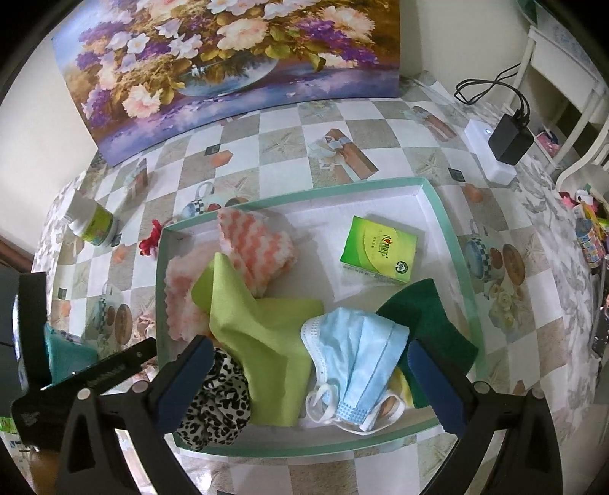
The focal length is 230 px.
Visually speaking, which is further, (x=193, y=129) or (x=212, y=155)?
(x=193, y=129)

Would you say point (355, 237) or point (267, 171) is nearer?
point (355, 237)

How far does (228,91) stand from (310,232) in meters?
0.283

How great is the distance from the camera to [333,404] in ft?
0.461

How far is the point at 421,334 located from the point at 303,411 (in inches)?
4.70

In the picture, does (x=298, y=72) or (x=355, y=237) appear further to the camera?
(x=298, y=72)

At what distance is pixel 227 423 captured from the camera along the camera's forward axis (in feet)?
0.436

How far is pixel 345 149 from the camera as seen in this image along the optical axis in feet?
0.862

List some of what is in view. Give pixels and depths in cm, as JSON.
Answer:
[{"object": "pale blue face mask", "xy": [354, 362], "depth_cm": 15.1}]

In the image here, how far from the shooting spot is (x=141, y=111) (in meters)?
0.259

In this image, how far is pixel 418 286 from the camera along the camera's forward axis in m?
0.175

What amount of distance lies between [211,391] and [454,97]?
564 millimetres

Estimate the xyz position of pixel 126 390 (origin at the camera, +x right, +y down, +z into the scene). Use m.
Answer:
(-0.223, 0.150, 0.191)

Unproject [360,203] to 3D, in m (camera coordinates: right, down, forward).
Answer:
(0.054, -0.068, 0.233)

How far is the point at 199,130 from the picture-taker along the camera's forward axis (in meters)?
0.316

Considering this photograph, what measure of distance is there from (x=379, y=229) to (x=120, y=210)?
1.259ft

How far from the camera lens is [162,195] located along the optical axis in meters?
0.275

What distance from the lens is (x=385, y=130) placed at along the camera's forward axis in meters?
0.271
